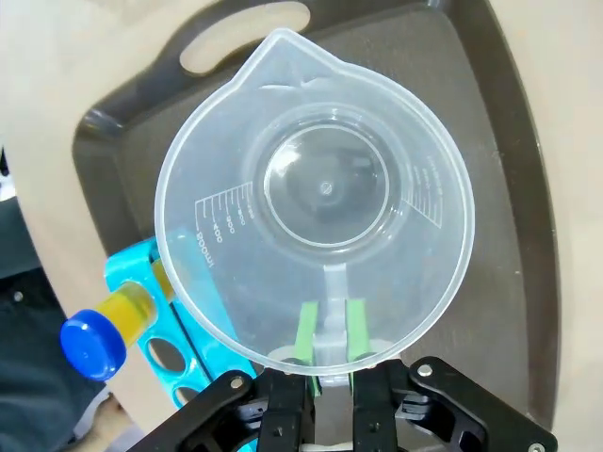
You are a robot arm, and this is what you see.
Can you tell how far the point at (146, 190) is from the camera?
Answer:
It's roughly 0.228 m from the lens.
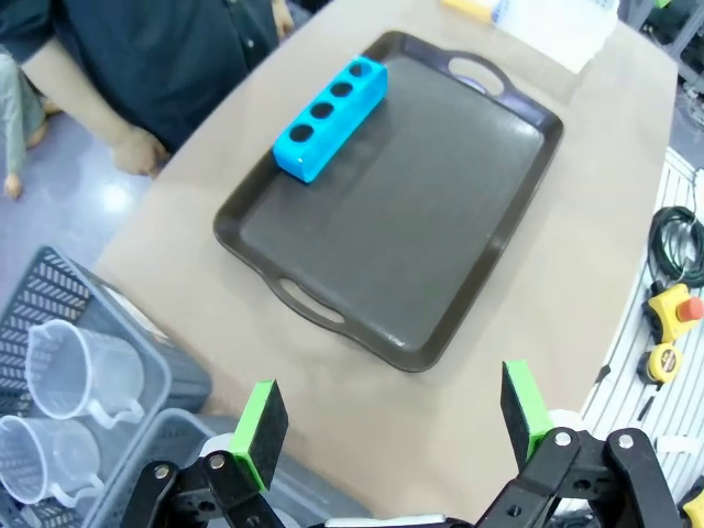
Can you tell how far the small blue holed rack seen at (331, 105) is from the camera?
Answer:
It's roughly 0.427 m from the lens.
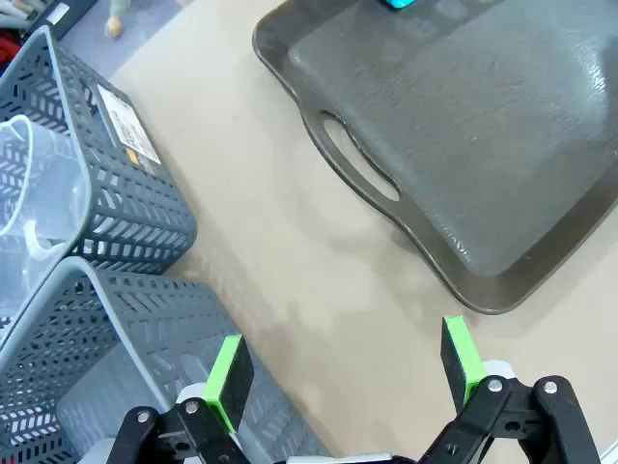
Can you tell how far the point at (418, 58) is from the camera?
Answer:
It's roughly 0.243 m from the lens.
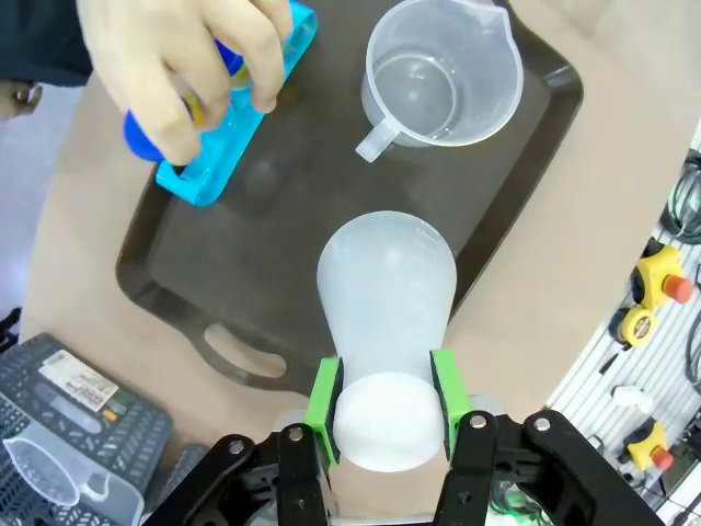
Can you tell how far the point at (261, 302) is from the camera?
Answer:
It's roughly 0.361 m from the lens.
